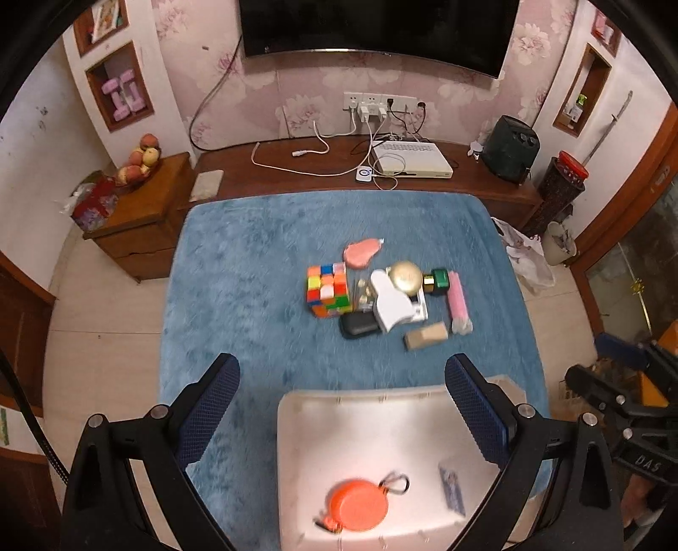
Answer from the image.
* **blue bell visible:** N
* **range to the point at (510, 132):** 33.4 inches
* **pixel of the orange round tape measure:** (358, 505)
* **pixel of the white box:** (413, 159)
* **blue plush rug (x, y):** (254, 263)
